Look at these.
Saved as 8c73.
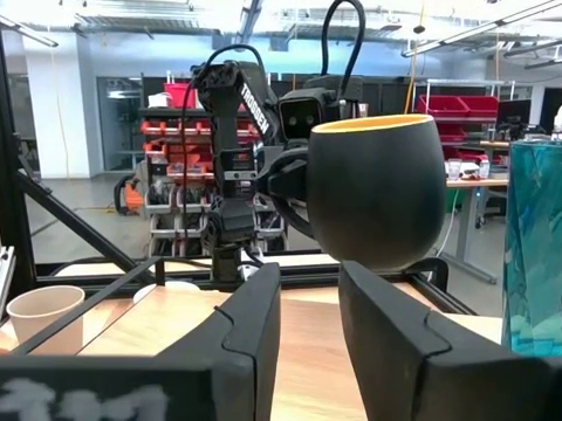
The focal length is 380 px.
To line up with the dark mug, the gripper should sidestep right.
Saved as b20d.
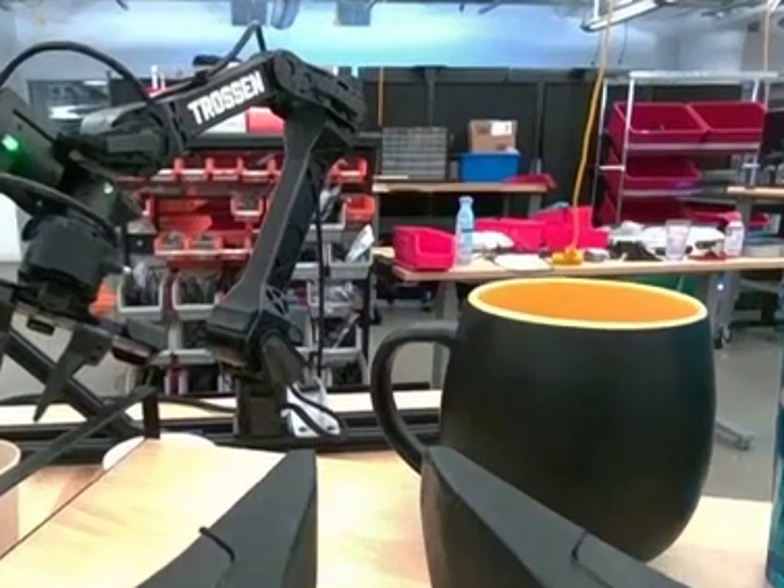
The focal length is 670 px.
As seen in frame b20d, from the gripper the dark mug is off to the right.
